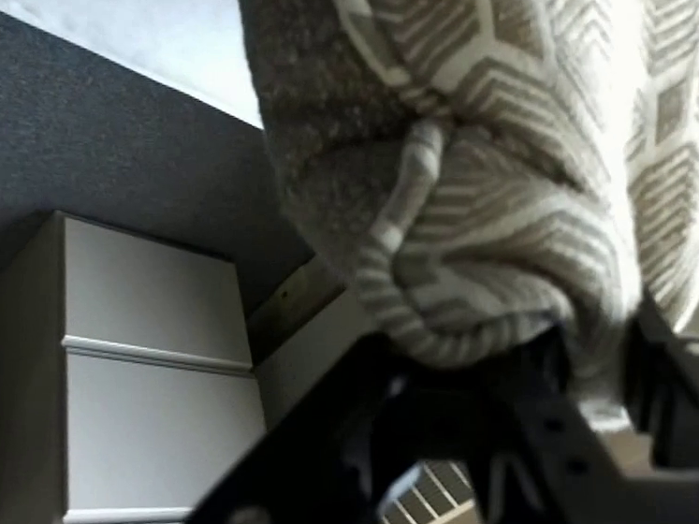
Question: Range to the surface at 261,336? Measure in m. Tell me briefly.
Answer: From the viewpoint of this photo, the surface at 261,336 is 1.770 m away.

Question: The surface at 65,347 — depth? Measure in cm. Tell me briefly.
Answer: The surface at 65,347 lies at roughly 127.7 cm from the camera.

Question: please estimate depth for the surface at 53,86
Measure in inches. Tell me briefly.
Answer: In camera coordinates, the surface at 53,86 has a depth of 47.4 in.

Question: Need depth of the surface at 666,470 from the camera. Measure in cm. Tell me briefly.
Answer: Looking through the camera, the surface at 666,470 is about 12.0 cm away.

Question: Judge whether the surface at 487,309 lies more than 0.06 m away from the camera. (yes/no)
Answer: Yes.

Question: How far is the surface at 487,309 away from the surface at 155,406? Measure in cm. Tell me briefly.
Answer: Straight-line distance, the surface at 487,309 to the surface at 155,406: 131.9 cm.

